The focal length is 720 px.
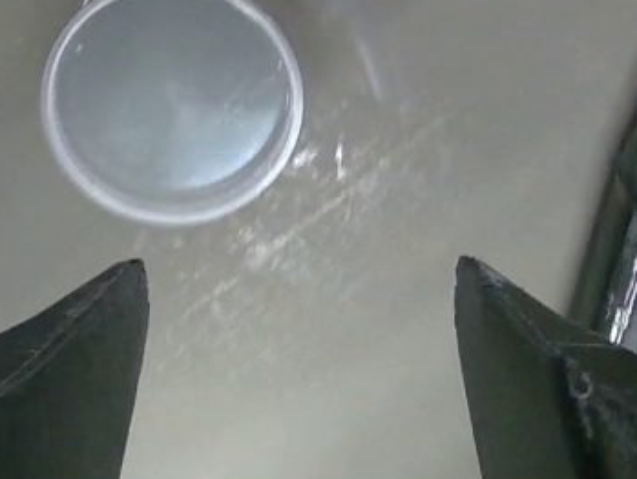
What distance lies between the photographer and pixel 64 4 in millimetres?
168

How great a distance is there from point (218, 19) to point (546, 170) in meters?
0.109

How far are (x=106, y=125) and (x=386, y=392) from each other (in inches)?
5.16

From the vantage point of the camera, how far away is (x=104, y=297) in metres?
0.119

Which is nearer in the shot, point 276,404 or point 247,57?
point 247,57

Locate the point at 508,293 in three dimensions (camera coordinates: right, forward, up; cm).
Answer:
(3.2, 12.2, -0.9)

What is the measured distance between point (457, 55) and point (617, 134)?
0.060 metres

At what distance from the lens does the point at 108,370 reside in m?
0.119

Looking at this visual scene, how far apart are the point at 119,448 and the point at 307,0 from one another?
0.378 feet

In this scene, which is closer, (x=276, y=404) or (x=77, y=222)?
(x=77, y=222)

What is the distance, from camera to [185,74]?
18.1cm

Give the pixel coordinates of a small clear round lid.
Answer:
[172, 99]

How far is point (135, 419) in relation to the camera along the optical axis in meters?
0.236

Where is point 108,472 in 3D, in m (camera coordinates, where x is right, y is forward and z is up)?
(-0.036, 0.122, -0.039)

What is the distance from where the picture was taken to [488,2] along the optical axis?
0.188 m

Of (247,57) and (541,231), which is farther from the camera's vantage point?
(541,231)

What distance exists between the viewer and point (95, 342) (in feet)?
0.370

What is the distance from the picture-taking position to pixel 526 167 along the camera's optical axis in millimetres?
216
